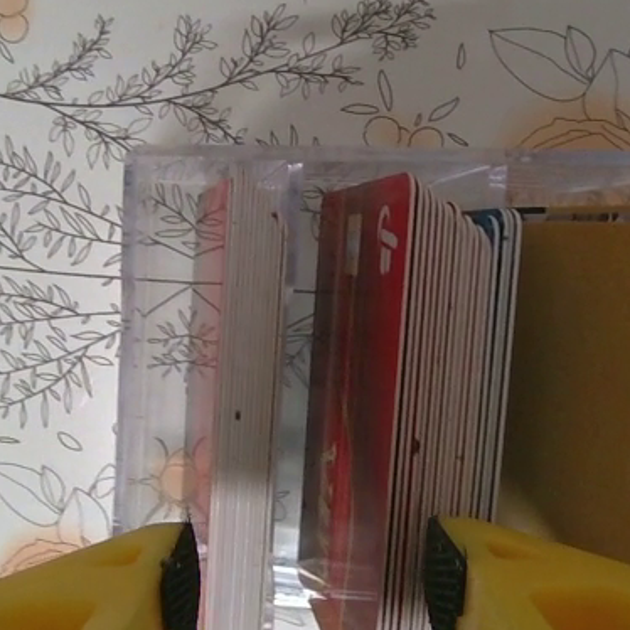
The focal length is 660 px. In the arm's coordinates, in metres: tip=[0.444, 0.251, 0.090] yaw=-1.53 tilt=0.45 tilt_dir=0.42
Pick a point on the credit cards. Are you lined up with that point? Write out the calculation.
Credit cards: pixel (376, 403)
Spot straight below the gripper: (330, 508)
Offset right in the picture ≈ 0.009 m
Offset up in the picture ≈ 0.020 m
Picture right, in the arm's axes = (cos(yaw), sin(yaw)) = (cos(-1.53), sin(-1.53)) = (0.041, -0.999)
Picture up, in the arm's axes = (-sin(yaw), cos(yaw)) = (0.999, 0.041)
Move = offset right × picture right + offset up × picture up = 0.009 × (0.041, -0.999) + 0.020 × (0.999, 0.041) = (0.020, -0.008) m
New position = tip + move = (0.444, 0.251) + (0.020, -0.008) = (0.464, 0.243) m
Distance to move = √(0.020² + (-0.008)²) = 0.022 m
Lined up (within 0.02 m)? 0.022 ≥ 0.02, so no
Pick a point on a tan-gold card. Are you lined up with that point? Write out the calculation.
Tan-gold card: pixel (620, 403)
Spot straight below the gripper: (330, 508)
Offset right in the picture ≈ 0.042 m
Offset up in the picture ≈ 0.021 m
Picture right, in the arm's axes = (cos(yaw), sin(yaw)) = (cos(-1.53), sin(-1.53)) = (0.041, -0.999)
Picture up, in the arm's axes = (-sin(yaw), cos(yaw)) = (0.999, 0.041)
Move = offset right × picture right + offset up × picture up = 0.042 × (0.041, -0.999) + 0.021 × (0.999, 0.041) = (0.023, -0.041) m
New position = tip + move = (0.444, 0.251) + (0.023, -0.041) = (0.467, 0.210) m
Distance to move = √(0.023² + (-0.041)²) = 0.047 m
Lined up (within 0.02 m)? 0.047 ≥ 0.02, so no
